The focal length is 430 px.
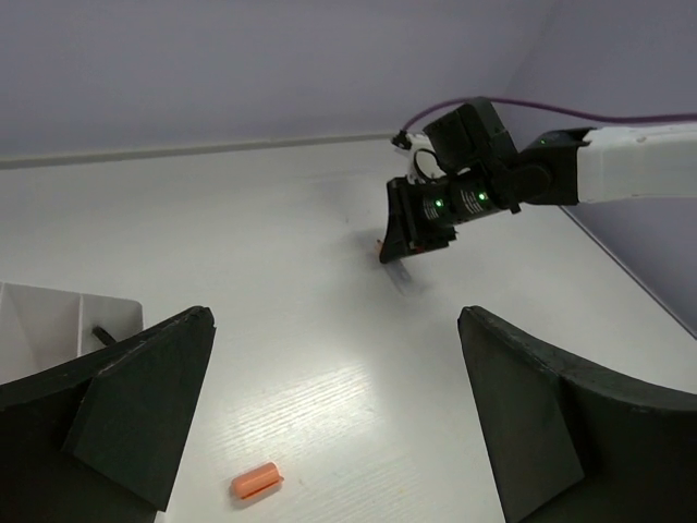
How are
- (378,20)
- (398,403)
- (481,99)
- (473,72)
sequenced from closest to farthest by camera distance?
(481,99) < (398,403) < (378,20) < (473,72)

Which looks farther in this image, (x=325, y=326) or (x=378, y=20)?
(x=378, y=20)

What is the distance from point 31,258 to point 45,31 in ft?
0.884

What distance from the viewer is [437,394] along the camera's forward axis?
49.5 centimetres

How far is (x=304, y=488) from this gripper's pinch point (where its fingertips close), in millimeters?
312

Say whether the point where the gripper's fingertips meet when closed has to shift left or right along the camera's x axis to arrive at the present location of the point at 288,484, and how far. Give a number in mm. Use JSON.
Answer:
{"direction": "left", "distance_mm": 53}

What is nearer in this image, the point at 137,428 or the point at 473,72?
the point at 137,428

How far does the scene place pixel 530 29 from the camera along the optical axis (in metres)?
0.849

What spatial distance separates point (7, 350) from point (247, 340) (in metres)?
0.214

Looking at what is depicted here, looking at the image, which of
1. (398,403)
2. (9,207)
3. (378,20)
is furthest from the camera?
(378,20)

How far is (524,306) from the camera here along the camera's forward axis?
629mm

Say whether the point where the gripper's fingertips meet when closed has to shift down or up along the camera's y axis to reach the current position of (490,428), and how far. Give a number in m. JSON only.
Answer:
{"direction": "down", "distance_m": 0.030}

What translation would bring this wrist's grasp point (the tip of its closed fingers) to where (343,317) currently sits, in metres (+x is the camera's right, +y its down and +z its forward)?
(-0.004, 0.046, 0.382)

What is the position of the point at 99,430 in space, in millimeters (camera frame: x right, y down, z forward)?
(-51, 33, 85)

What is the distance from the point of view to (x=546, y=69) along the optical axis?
0.873 metres

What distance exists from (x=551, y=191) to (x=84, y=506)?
42.0 centimetres

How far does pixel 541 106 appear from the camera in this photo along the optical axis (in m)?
0.887

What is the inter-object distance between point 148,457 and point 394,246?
48.6 centimetres

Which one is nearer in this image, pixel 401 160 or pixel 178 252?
pixel 178 252

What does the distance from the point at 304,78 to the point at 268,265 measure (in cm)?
34.4

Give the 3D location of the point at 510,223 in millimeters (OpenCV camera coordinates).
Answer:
(282, -78, 756)

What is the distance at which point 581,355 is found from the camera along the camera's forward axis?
595 mm

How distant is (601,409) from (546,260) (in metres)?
0.709

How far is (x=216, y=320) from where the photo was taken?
483mm

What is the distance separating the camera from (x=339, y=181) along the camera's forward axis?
707mm

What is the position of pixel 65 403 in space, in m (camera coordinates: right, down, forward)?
(-0.051, 0.024, 0.075)

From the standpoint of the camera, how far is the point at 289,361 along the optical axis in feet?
1.556
